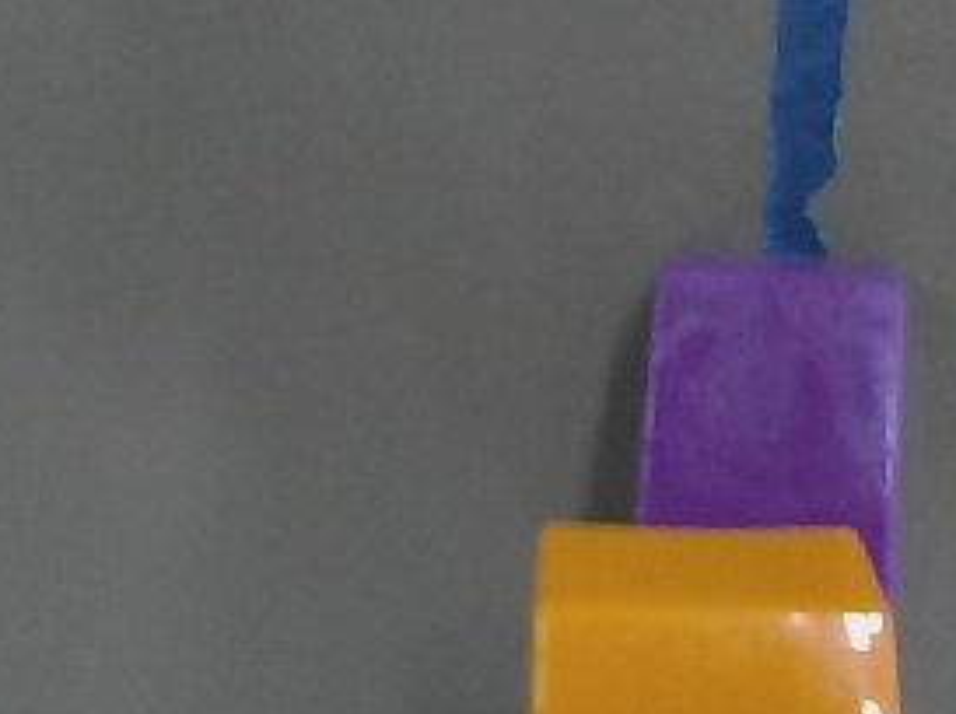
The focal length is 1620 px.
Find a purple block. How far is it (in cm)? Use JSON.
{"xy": [775, 355], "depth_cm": 20.5}
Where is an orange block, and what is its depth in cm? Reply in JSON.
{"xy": [716, 670], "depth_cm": 14.0}
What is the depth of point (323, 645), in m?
0.234
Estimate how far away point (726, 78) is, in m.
0.223
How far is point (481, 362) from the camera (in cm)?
23.0
